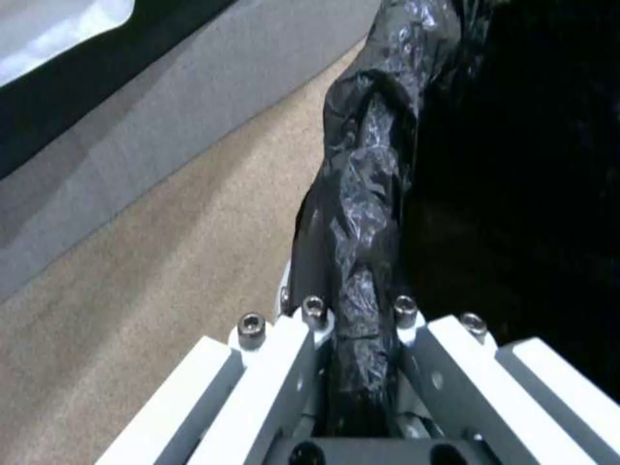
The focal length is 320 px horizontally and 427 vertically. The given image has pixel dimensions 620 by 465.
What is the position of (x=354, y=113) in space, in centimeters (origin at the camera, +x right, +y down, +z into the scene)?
(1.8, -3.5, 12.4)

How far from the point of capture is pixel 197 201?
1.747 ft

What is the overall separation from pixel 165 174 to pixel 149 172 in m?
0.031

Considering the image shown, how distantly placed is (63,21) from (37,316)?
1.089 feet

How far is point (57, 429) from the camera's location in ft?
1.225

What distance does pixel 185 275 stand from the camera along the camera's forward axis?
0.475 m

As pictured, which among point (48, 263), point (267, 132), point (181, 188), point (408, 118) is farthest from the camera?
point (267, 132)

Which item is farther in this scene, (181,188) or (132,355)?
(181,188)

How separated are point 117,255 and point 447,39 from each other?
0.494 meters

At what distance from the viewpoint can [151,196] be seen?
525mm

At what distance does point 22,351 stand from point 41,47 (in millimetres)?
324

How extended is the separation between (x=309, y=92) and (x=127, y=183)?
1.263 feet

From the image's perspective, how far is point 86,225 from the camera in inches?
18.24

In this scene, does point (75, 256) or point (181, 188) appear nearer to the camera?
point (75, 256)

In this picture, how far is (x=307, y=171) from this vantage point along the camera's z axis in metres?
0.588

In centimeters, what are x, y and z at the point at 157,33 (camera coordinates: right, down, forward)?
(-17.8, -17.4, 36.5)

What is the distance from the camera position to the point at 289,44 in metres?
0.590

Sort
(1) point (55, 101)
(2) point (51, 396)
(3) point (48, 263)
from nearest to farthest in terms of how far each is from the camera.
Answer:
(1) point (55, 101) < (2) point (51, 396) < (3) point (48, 263)

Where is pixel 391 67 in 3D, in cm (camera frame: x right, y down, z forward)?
(3.3, -5.1, 12.8)

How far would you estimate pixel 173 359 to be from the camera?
422 mm

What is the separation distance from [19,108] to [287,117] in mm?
436

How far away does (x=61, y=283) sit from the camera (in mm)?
448
